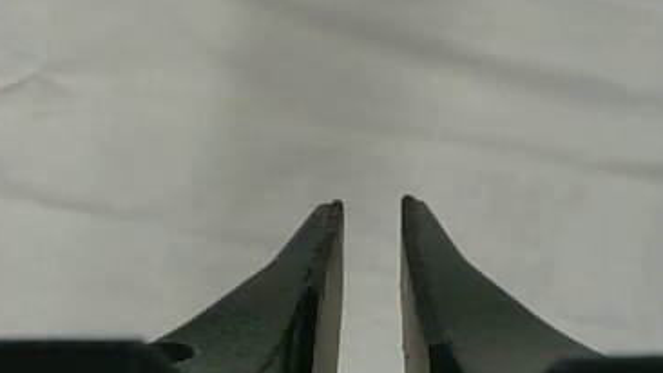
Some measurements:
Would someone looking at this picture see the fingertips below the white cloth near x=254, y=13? yes
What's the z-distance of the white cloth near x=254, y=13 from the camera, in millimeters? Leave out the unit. 307
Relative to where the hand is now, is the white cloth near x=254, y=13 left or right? left
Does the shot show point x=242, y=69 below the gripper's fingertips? no
